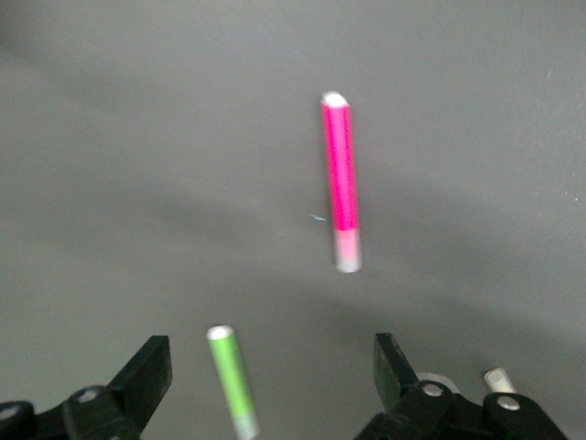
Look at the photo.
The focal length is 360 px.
What up/down adjustment of the end effector, in its own frame, centers it on the pink marker? Answer in inches. Use signs: + is down. -> -3.4
What's the left-right separation from the fingertips to the pink marker? Answer in inches. Count left as positive. -> -1.7
How far ahead, along the approach direction, is the pink marker from the gripper fingers? Answer in inches. -> 3.9
